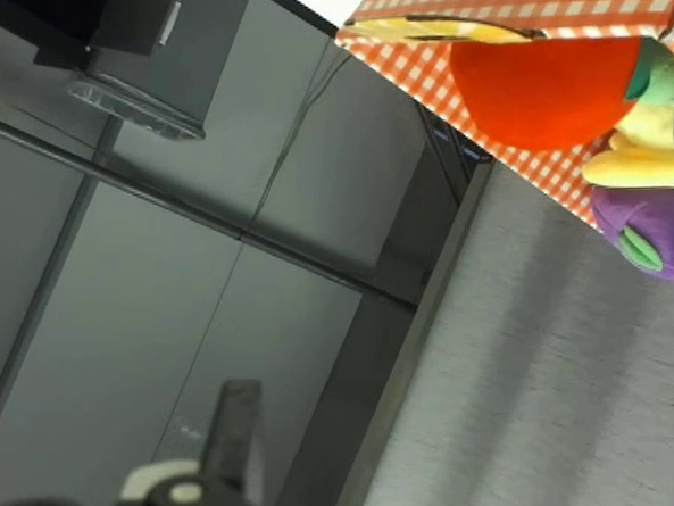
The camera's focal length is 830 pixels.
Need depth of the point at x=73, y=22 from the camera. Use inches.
The camera is 80.7 inches from the point at x=73, y=22.
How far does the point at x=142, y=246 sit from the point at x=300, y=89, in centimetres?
Estimated: 74.6 centimetres.
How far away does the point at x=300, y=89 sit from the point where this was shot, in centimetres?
About 283.9 centimetres.
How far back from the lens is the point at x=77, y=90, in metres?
The depth is 2.360 metres.
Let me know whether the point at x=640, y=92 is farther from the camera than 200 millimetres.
Yep
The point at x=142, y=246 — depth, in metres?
Maybe 2.690 metres.
